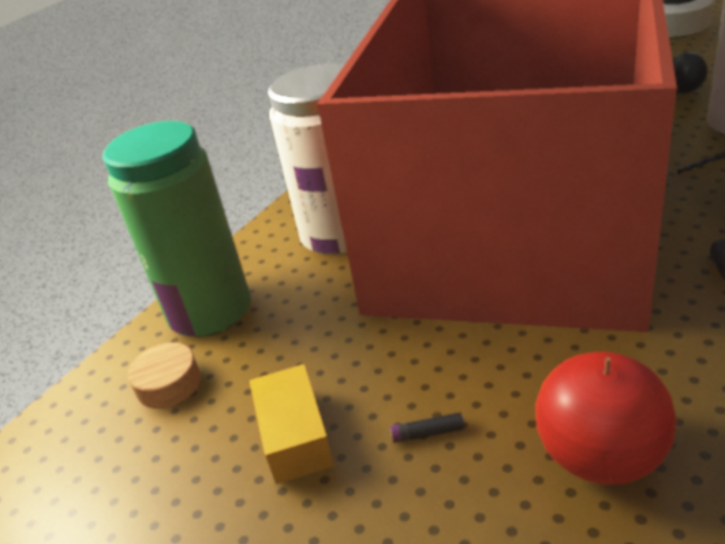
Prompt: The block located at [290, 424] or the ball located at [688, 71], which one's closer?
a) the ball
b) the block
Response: b

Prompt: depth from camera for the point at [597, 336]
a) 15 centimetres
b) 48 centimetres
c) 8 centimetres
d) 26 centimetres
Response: b

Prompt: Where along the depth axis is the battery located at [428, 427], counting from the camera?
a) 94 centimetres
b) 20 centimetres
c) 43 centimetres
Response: c

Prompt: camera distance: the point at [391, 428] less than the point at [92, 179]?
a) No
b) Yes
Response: b

